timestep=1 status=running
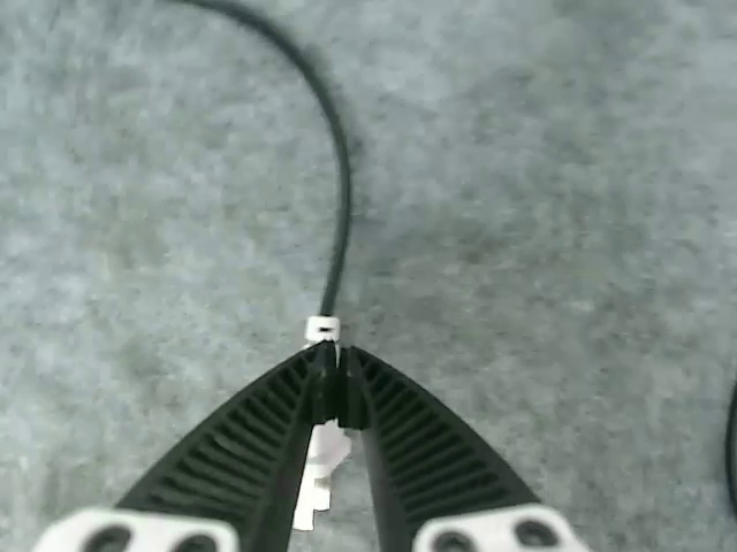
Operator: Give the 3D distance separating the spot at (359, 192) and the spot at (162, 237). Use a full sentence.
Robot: The segment joining the spot at (359, 192) and the spot at (162, 237) has a length of 0.054 meters.
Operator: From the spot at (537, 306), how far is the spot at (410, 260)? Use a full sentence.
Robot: Measured point to point, the spot at (537, 306) and the spot at (410, 260) are 0.039 meters apart.
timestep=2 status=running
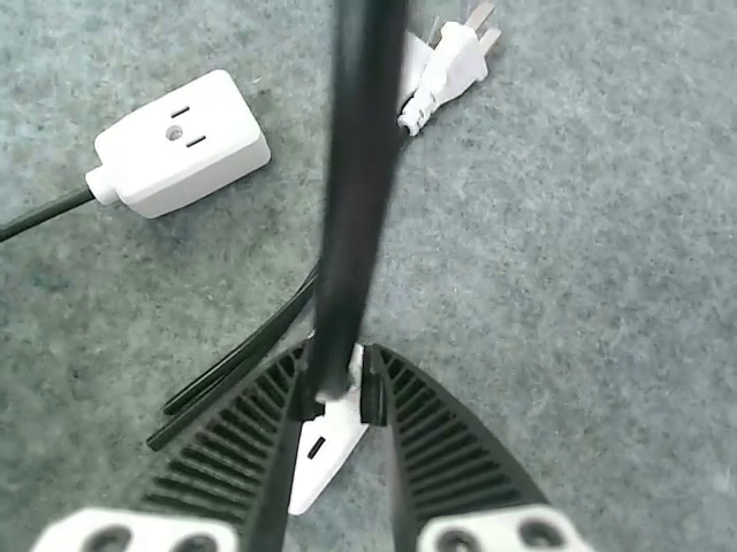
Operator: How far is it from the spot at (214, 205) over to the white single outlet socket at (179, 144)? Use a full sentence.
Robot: The 3D distance between the spot at (214, 205) and the white single outlet socket at (179, 144) comes to 0.026 meters.
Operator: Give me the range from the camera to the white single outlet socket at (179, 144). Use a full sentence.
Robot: The camera sees the white single outlet socket at (179, 144) at a depth of 0.162 meters.
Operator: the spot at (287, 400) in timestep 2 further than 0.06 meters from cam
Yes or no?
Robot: yes
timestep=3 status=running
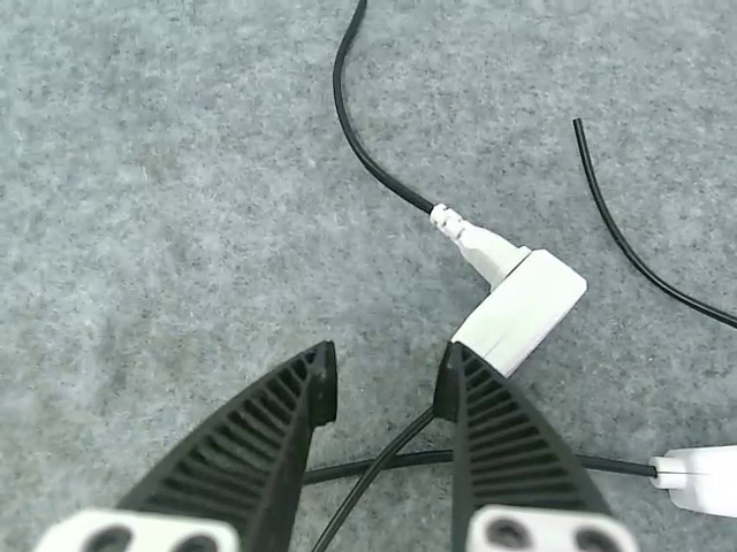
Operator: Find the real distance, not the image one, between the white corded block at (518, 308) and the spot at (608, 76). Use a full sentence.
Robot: Taking depth into account, the white corded block at (518, 308) and the spot at (608, 76) are 0.131 meters apart.
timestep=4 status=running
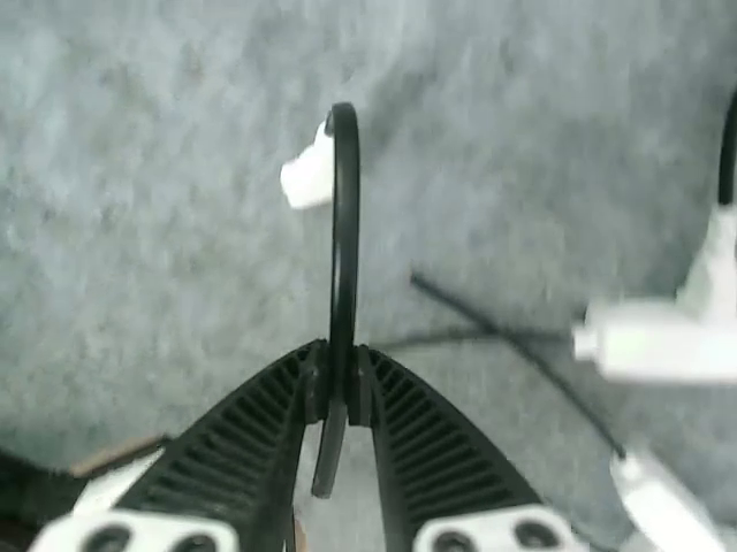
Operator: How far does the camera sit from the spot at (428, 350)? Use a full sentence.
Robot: Relative to the camera, the spot at (428, 350) sits at a depth of 0.225 meters.
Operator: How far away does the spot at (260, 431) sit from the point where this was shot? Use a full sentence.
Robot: Relative to the camera, the spot at (260, 431) sits at a depth of 0.097 meters.
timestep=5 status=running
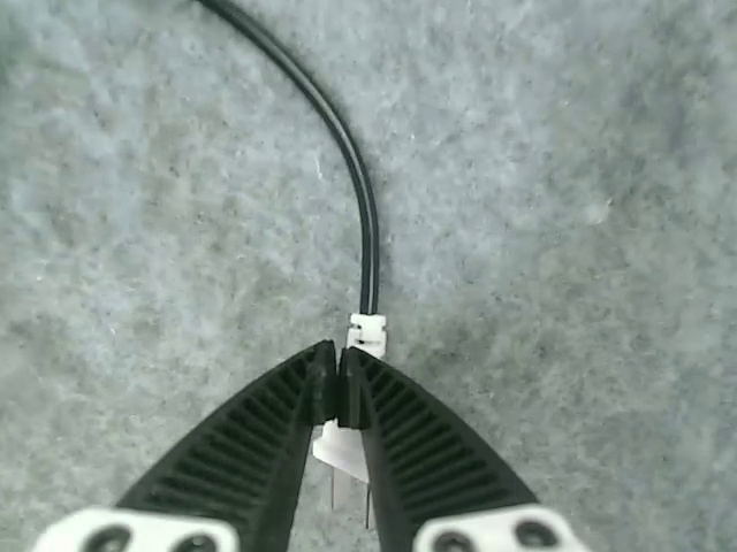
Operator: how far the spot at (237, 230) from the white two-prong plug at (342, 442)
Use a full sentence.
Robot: From the spot at (237, 230) to the white two-prong plug at (342, 442) it is 0.059 meters.
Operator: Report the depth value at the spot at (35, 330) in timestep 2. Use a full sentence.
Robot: Along the camera's viewing axis, the spot at (35, 330) in timestep 2 is 0.170 meters out.
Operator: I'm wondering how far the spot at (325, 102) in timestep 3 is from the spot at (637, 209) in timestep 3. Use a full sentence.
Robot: The straight-line distance between the spot at (637, 209) in timestep 3 and the spot at (325, 102) in timestep 3 is 0.133 meters.
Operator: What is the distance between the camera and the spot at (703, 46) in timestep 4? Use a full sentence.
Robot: The spot at (703, 46) in timestep 4 lies at roughly 0.172 meters from the camera.
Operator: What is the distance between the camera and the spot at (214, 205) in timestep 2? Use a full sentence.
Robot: The spot at (214, 205) in timestep 2 sits 0.181 meters from the camera.
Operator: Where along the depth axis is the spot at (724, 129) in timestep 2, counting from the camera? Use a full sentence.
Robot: The distance between the camera and the spot at (724, 129) in timestep 2 comes out to 0.193 meters.
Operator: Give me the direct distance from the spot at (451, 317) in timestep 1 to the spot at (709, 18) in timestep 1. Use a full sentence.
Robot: The estimated distance from the spot at (709, 18) in timestep 1 to the spot at (451, 317) in timestep 1 is 0.110 meters.
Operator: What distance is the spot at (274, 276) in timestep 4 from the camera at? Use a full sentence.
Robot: The camera is separated from the spot at (274, 276) in timestep 4 by 0.211 meters.
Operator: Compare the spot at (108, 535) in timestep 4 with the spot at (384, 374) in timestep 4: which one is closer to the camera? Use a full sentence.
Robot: Between the spot at (108, 535) in timestep 4 and the spot at (384, 374) in timestep 4, the lens is nearest to the spot at (108, 535) in timestep 4.
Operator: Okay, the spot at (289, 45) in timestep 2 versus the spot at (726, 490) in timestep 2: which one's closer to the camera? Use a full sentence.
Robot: When the spot at (289, 45) in timestep 2 and the spot at (726, 490) in timestep 2 are compared by distance to the camera, the closer is the spot at (726, 490) in timestep 2.
